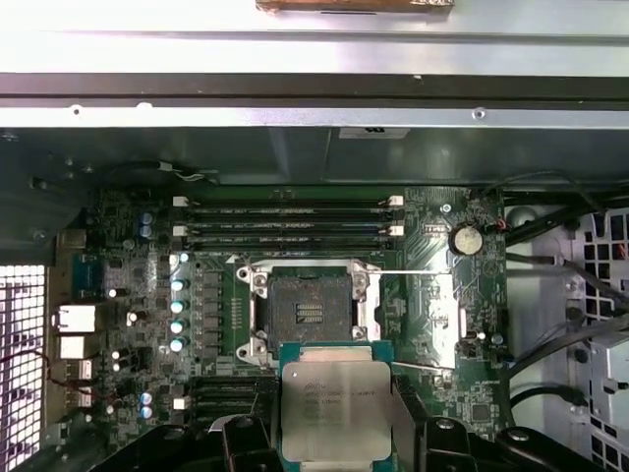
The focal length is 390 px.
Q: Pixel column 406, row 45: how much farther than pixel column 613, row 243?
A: Roughly 0.046 metres.
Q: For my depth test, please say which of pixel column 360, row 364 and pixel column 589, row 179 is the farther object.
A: The more distant is pixel column 589, row 179.
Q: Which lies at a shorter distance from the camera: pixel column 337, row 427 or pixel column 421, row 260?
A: Should be pixel column 337, row 427.
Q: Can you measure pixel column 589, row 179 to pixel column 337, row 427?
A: Approximately 0.245 metres.
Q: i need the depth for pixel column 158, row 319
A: About 0.274 metres.
